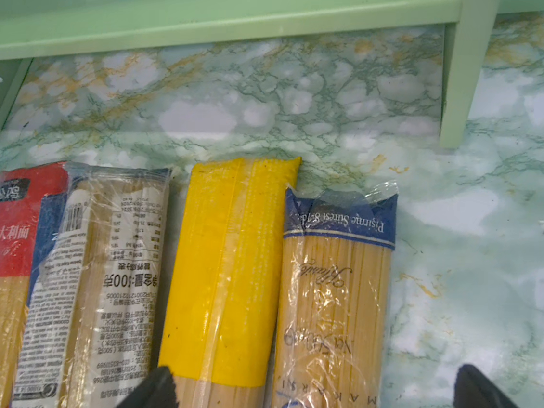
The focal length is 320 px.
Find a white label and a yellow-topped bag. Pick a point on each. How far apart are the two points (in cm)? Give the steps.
White label: at (39, 373), depth ≈ 19.0 cm
Yellow-topped bag: at (222, 309), depth ≈ 20.4 cm
Offset in the image plane ≈ 10.9 cm
Depth offset = 20.4 − 19.0 = 1.4 cm
Distance = √(offset in the image plane² + depth offset²) = √(10.9² + 1.4²) = 11.0 cm
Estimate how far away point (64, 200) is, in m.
0.272
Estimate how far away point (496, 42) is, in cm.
24.3
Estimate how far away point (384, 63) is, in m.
0.265
